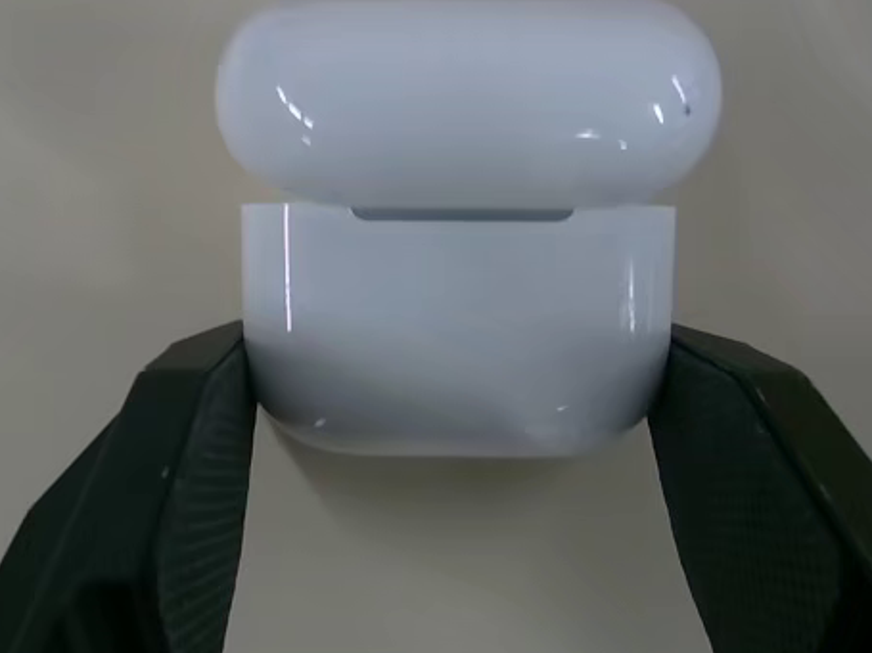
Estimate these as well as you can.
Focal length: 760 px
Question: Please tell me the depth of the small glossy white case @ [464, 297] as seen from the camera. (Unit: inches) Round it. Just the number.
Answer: 3

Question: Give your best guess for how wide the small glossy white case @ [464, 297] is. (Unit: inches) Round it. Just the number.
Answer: 2

